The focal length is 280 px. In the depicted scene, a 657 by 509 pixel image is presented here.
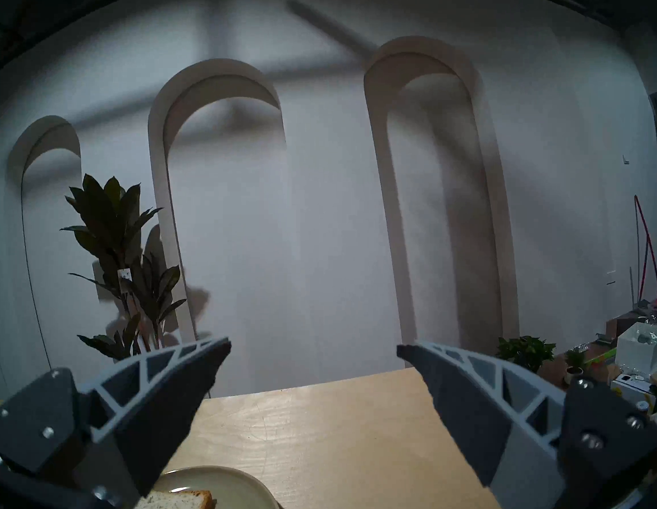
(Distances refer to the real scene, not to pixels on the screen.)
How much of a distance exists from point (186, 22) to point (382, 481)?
233.0 cm

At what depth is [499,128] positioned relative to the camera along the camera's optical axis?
1.65 meters

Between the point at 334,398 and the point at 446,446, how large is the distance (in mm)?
188

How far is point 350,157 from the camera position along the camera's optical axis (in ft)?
5.21

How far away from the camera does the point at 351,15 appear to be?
62.08 inches

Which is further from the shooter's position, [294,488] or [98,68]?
[98,68]

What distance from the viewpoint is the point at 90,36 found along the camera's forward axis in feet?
4.75

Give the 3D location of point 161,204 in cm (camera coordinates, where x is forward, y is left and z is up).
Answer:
(157.0, 99.2, 30.3)

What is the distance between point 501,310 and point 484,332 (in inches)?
7.81

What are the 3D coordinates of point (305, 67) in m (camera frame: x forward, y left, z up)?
(1.563, 0.132, 1.101)

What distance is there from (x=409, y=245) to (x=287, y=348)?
1.05m

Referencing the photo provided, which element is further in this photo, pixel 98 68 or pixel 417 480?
pixel 98 68

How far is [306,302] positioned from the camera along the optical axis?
1.77m

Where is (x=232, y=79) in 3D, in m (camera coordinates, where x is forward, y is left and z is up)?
(1.710, 0.623, 1.152)

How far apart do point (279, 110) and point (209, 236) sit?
36.39 inches

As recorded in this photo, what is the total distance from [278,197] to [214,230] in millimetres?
460

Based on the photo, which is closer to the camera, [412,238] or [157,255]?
[157,255]

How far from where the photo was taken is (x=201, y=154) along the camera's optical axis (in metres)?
1.71

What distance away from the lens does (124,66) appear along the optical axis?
4.840 feet

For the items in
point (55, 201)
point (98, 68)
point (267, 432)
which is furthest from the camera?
point (55, 201)

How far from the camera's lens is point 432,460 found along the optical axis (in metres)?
0.27

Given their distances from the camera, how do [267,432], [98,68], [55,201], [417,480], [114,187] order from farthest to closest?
[55,201]
[98,68]
[114,187]
[267,432]
[417,480]

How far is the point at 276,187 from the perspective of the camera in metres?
1.74
